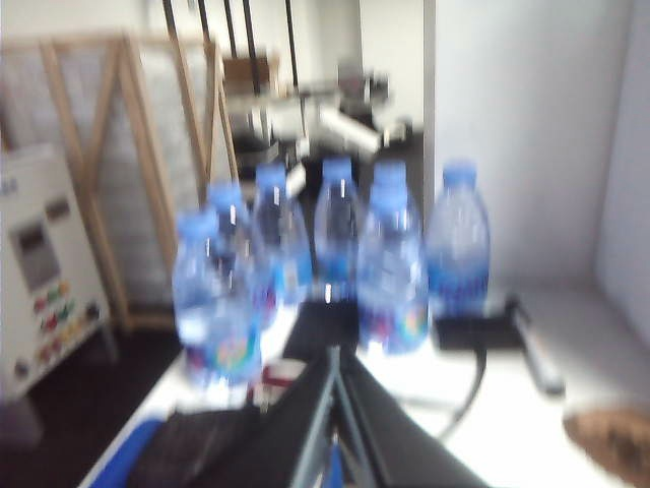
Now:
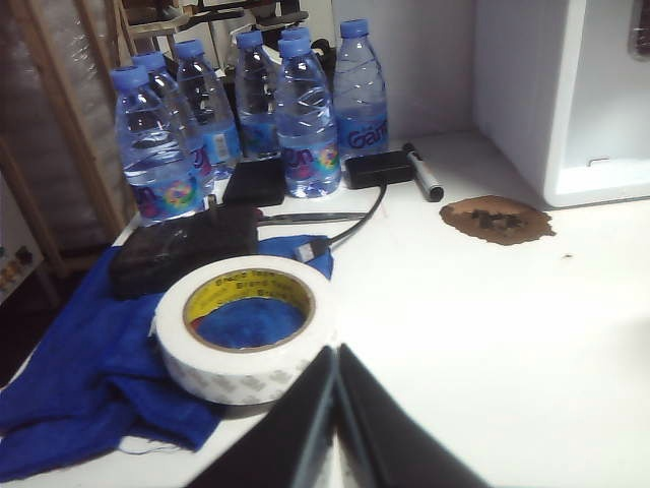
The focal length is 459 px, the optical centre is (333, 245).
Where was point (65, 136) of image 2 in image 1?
[150, 201]
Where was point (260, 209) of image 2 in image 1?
hidden
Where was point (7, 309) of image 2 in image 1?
[68, 361]
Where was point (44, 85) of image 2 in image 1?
[138, 153]
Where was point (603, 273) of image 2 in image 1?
out of view
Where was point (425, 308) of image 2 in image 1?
out of view
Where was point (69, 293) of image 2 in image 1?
[128, 352]
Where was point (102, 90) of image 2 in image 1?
[191, 159]
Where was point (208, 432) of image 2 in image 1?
out of view
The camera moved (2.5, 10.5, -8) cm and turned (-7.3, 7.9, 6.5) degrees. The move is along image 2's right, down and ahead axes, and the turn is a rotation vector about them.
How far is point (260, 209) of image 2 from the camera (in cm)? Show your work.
Same point in image 1: hidden, so can't triangulate
Depth: about 51.5 cm
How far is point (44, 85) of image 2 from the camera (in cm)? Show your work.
Same point in image 1: (138, 153)
Lens distortion: small
Corrected for the turn = (138, 153) rotated by (7.3, -7.9, -6.5) degrees = (36, 110)
Shift in y = 110 - 85 = 25 px
Pixels from centre = 110 - 245 = -135 px
Depth = (focal length * move down - pixels from centre * move ahead) / shift = (459 * 10.5 - (-135) * (-8)) / 25 = (4819.5 - 1080) / 25 = 3739.5 / 25 = 149.6 cm
